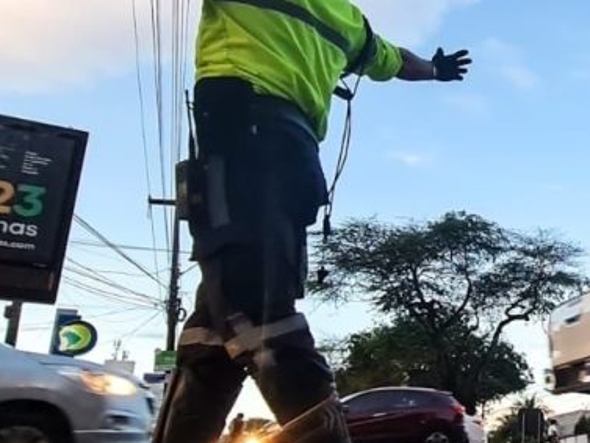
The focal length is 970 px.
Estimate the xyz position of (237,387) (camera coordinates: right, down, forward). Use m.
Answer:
(-0.15, 0.45, 2.68)

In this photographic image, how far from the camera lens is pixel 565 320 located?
7.89m

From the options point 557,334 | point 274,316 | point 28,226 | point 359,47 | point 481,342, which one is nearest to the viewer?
point 274,316

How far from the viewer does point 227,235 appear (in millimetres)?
2476

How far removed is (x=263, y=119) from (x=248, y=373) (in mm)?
657

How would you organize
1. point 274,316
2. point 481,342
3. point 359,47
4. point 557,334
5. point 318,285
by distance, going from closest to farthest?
point 274,316
point 359,47
point 318,285
point 557,334
point 481,342

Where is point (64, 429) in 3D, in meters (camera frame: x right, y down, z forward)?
(-1.76, 1.60, 7.80)

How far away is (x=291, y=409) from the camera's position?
2409 mm

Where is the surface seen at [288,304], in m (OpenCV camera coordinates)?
(-0.01, 0.21, 2.46)

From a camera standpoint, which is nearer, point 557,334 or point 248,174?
point 248,174

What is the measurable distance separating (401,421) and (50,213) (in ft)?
22.2

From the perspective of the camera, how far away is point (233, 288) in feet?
8.08

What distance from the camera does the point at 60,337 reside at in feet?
56.8

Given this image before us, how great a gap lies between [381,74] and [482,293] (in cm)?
3361

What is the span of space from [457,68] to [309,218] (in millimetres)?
1329

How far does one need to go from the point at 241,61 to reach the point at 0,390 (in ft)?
18.7

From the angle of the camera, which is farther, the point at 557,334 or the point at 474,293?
the point at 474,293

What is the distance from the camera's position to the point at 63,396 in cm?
782

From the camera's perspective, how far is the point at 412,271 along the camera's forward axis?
36.2 metres

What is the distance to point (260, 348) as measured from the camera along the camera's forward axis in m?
2.42

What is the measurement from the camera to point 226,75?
261cm

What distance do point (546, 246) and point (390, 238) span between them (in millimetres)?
6066

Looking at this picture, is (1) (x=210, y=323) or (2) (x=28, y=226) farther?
(2) (x=28, y=226)
